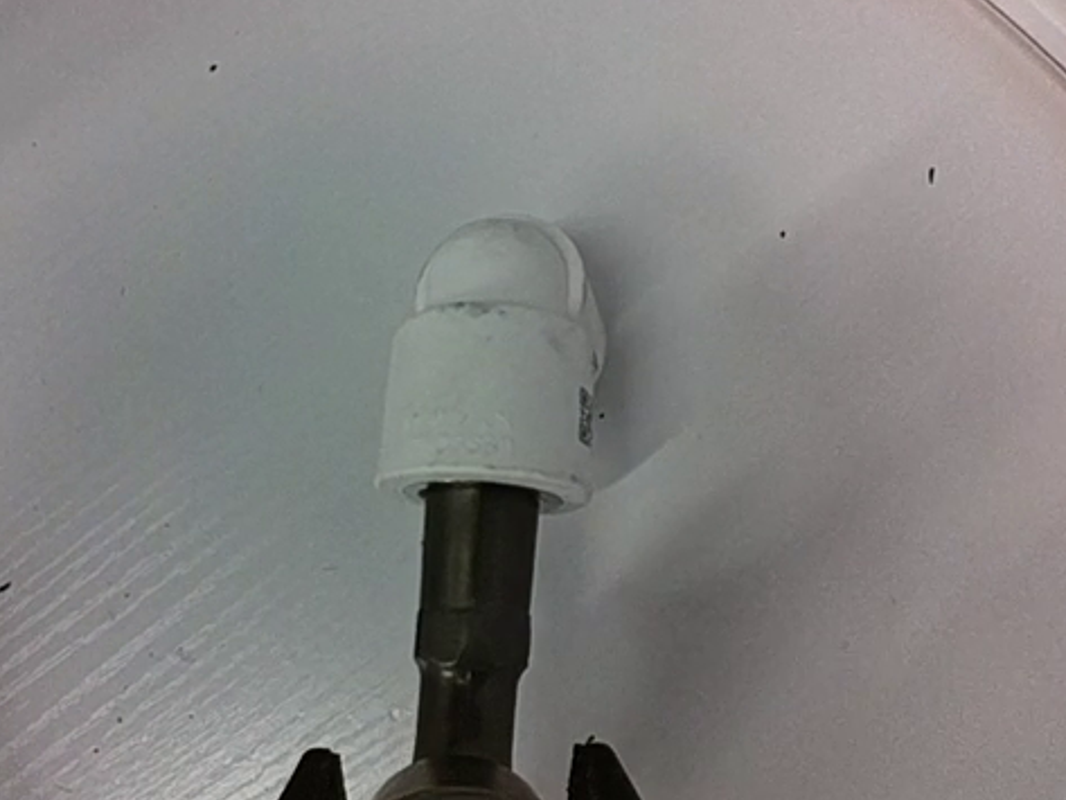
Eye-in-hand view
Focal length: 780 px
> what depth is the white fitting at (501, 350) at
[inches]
About 5.3 in from the camera.
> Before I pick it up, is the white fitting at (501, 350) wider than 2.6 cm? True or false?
True
